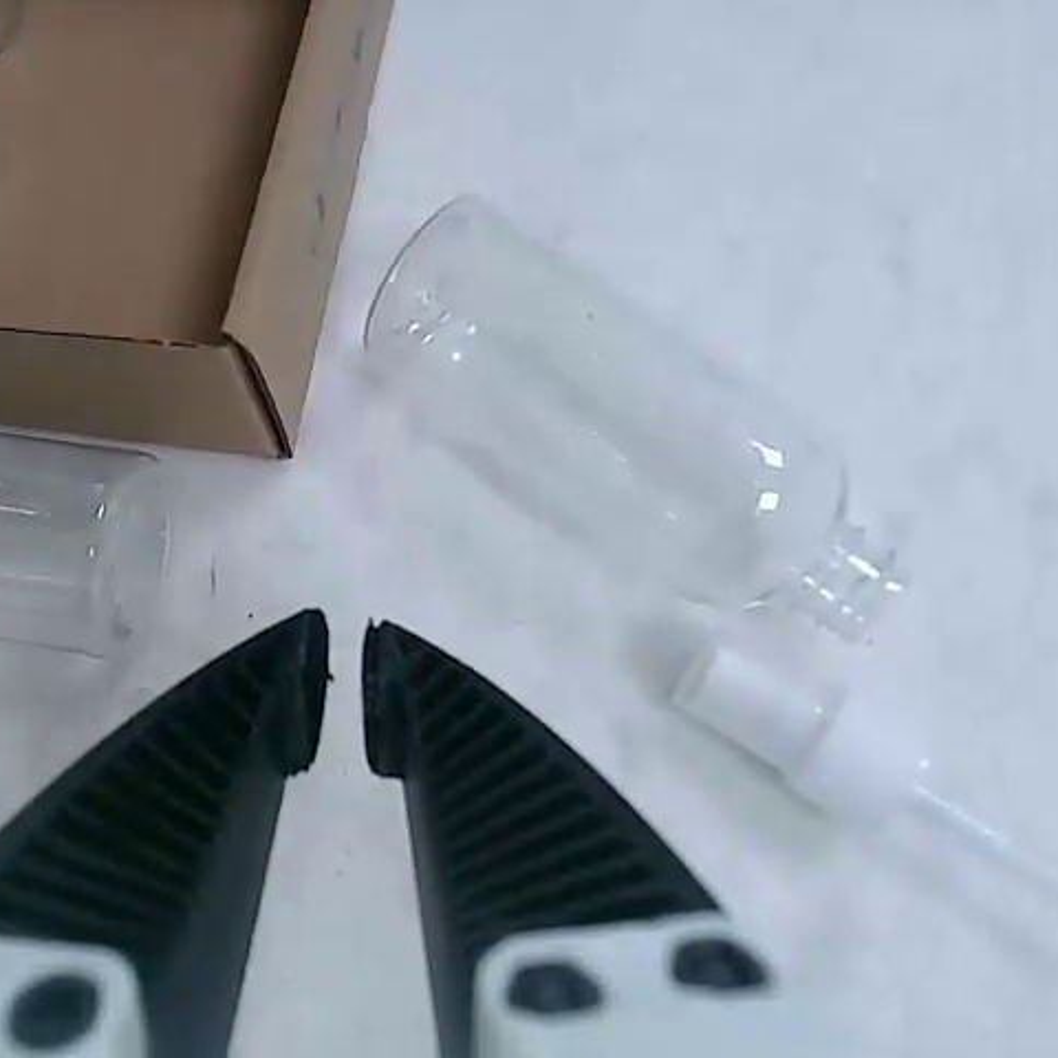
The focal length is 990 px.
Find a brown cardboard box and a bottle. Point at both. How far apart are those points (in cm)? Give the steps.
Brown cardboard box: at (126, 285), depth ≈ 24.4 cm
Bottle: at (571, 402), depth ≈ 22.3 cm
Difference across the image ≈ 11.0 cm
Depth difference = 24.4 - 22.3 = 2.1 cm
Distance = sqrt(difference across the image^2 + depth difference^2) = sqrt(11.0^2 + 2.1^2) = 11.2 cm
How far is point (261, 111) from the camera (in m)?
0.258
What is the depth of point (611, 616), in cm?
20.6
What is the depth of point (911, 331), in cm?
22.0
